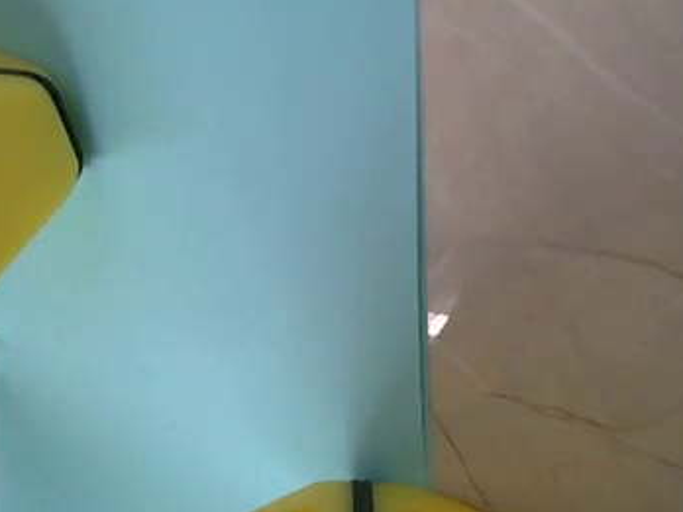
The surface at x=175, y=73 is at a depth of 3 inches.
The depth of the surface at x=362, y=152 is 3 inches.
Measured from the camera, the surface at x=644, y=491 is 3 inches away.
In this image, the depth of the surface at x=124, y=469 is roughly 5 inches.
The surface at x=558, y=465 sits 3 inches from the camera.
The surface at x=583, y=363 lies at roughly 3 inches from the camera.
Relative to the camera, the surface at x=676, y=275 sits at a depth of 2 inches.
